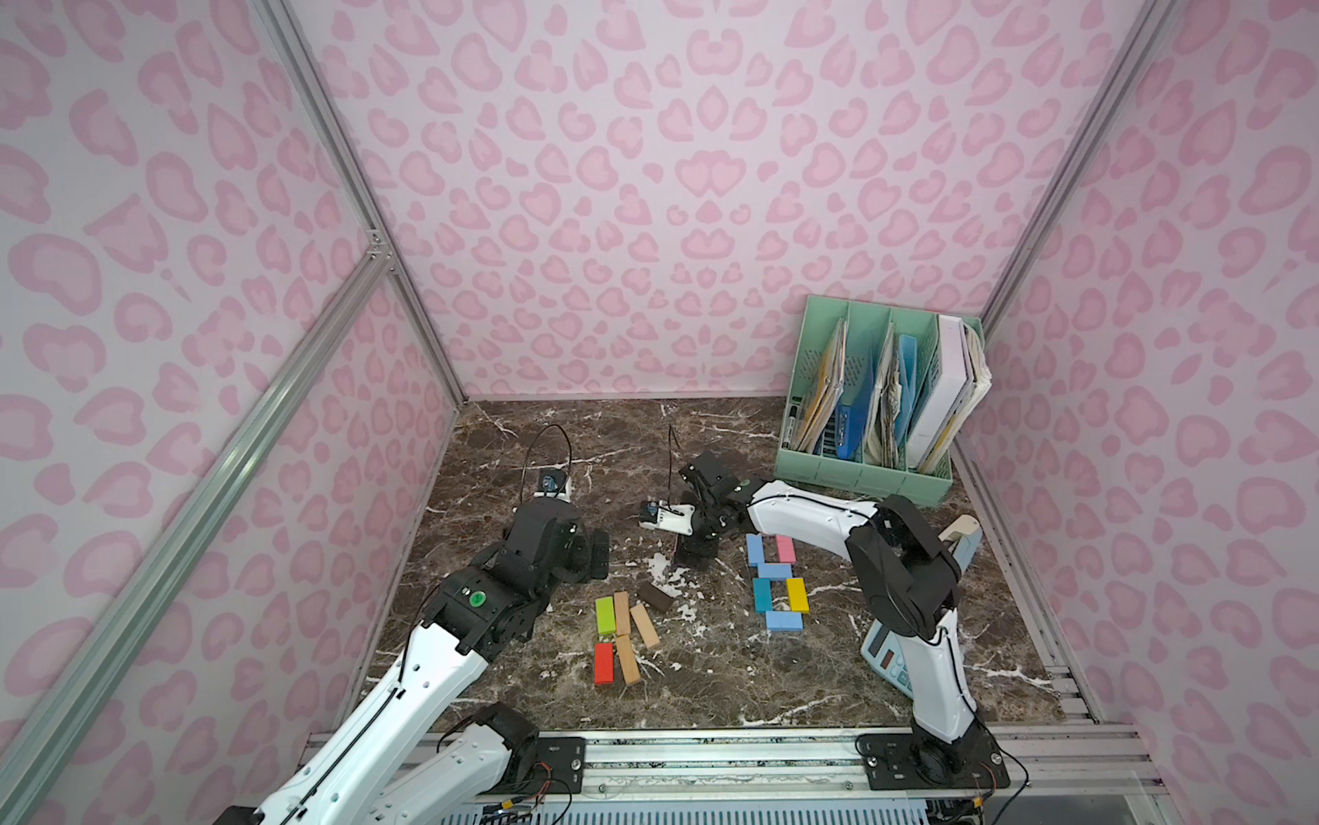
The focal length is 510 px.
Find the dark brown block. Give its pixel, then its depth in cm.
(648, 592), 91.5 cm
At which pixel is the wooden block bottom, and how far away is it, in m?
(626, 653), 0.850 m
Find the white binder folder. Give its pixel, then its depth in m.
(960, 378), 0.890 m
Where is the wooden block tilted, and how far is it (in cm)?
(646, 628), 87.1 cm
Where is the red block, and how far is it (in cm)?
(604, 654), 85.3 cm
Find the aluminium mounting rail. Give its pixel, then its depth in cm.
(618, 768), 76.2 cm
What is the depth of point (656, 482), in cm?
107.7
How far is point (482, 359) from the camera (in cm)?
119.0
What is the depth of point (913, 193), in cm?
91.9
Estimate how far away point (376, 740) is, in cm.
41.8
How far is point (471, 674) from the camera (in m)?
0.47
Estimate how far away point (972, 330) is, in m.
0.97
